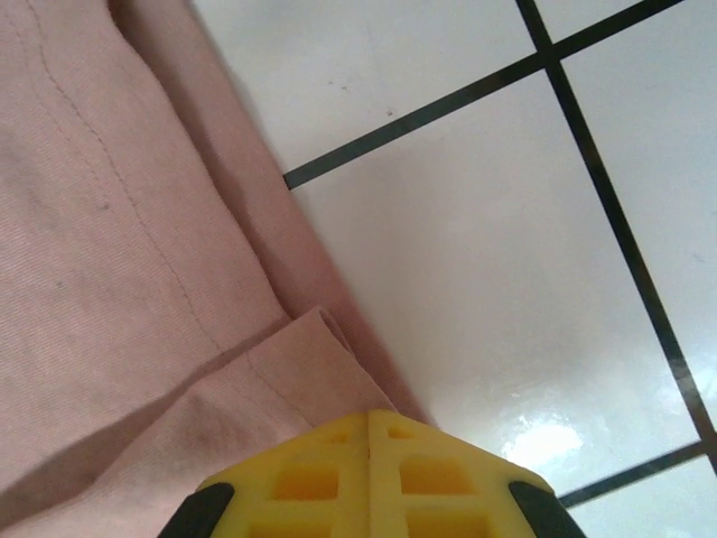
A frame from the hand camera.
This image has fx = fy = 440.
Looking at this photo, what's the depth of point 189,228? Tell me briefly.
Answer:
The image puts point 189,228 at a depth of 4.2 inches.
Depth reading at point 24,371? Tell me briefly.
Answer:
The scene depth at point 24,371 is 4.3 inches.
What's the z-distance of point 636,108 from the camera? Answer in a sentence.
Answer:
From where the picture was taken, point 636,108 is about 3.9 inches away.
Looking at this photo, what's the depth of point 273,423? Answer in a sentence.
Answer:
From the viewpoint of this photo, point 273,423 is 4.1 inches away.
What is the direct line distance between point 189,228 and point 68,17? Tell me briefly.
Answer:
The 3D distance between point 189,228 and point 68,17 comes to 2.2 inches.
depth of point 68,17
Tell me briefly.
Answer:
From the lens, point 68,17 is about 4.0 inches away.
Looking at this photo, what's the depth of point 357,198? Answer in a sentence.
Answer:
As far as I can tell, point 357,198 is 4.1 inches from the camera.
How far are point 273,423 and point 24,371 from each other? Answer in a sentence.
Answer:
The actual distance between point 273,423 and point 24,371 is close to 2.6 inches.
